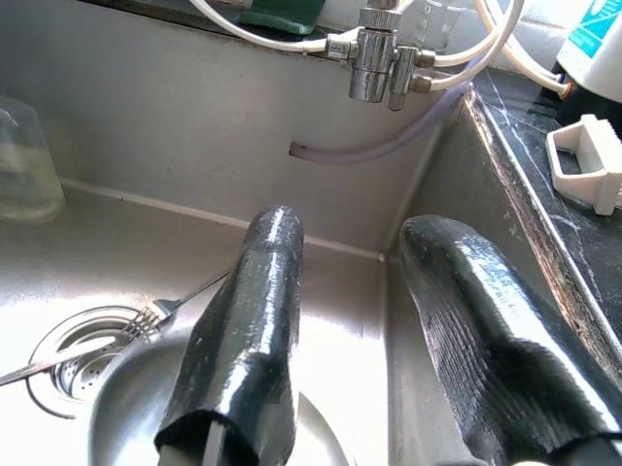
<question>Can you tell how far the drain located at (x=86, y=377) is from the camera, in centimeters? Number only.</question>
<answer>33.2</answer>
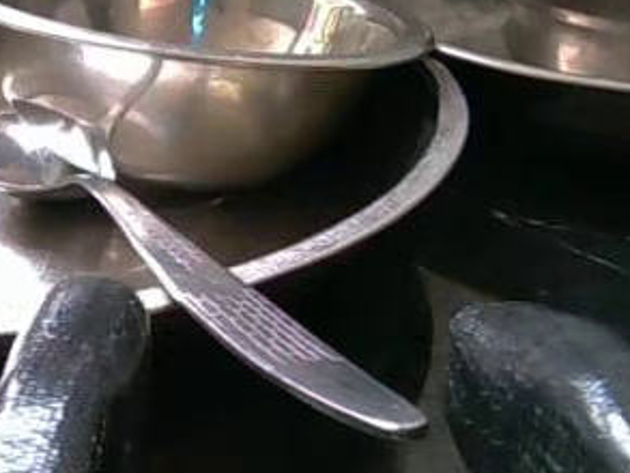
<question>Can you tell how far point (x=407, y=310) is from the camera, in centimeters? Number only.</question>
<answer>19.1</answer>
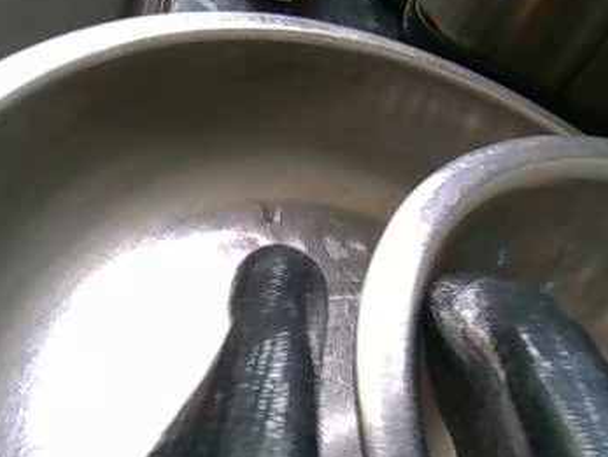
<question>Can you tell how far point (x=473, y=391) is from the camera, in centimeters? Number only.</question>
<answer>7.8</answer>
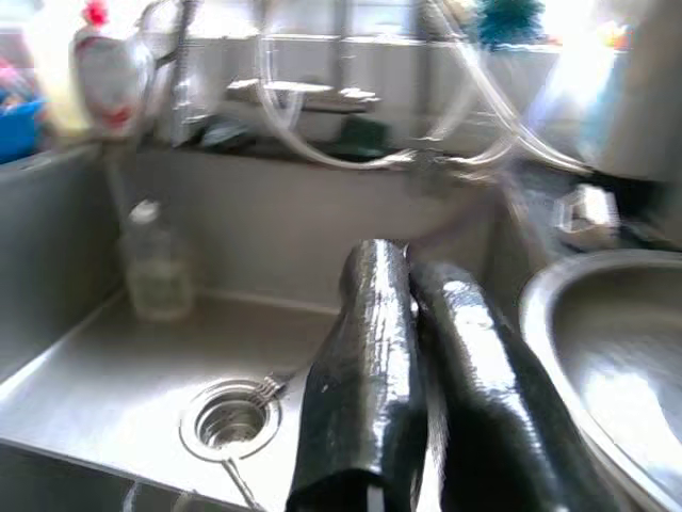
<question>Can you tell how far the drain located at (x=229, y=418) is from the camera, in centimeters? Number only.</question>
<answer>48.2</answer>
